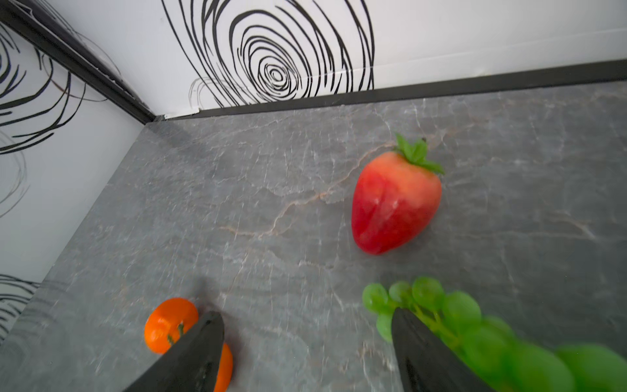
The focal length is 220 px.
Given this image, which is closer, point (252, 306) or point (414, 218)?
point (414, 218)

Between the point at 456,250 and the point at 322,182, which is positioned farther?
the point at 322,182

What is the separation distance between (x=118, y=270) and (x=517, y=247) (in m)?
0.461

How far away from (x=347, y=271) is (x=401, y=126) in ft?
0.476

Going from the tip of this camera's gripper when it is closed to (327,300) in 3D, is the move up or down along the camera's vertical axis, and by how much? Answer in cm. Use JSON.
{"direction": "down", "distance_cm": 3.2}

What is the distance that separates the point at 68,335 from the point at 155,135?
349 mm

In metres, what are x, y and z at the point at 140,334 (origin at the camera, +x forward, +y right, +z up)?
(0.255, -0.193, -0.152)

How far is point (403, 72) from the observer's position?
0.260 metres

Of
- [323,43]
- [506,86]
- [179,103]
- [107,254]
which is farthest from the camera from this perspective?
[179,103]

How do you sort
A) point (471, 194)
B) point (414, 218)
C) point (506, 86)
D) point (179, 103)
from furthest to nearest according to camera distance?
point (179, 103) → point (506, 86) → point (471, 194) → point (414, 218)

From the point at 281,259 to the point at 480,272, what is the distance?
159 mm

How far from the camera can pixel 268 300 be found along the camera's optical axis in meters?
0.204

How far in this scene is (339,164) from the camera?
9.29 inches

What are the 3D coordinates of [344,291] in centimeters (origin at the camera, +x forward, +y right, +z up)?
(17.9, 3.2, -7.4)

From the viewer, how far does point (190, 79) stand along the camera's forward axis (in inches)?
16.58

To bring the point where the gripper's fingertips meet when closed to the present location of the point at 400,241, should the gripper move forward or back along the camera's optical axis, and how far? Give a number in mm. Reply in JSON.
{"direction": "forward", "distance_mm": 62}

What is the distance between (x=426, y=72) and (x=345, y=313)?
25.4 cm

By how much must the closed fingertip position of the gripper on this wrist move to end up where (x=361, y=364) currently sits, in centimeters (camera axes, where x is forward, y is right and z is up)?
(6.0, 3.9, -6.2)

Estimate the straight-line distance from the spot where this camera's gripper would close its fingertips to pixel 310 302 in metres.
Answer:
0.100

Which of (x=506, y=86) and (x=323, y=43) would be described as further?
(x=323, y=43)

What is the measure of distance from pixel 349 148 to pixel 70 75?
2.035 feet

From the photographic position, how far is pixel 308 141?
10.65 inches

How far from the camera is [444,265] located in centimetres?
15.8

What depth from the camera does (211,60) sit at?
36.4cm

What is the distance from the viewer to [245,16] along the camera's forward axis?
28.0 cm

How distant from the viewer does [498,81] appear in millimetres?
212

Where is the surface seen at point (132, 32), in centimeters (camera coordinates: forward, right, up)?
(37.7, -29.8, 26.0)
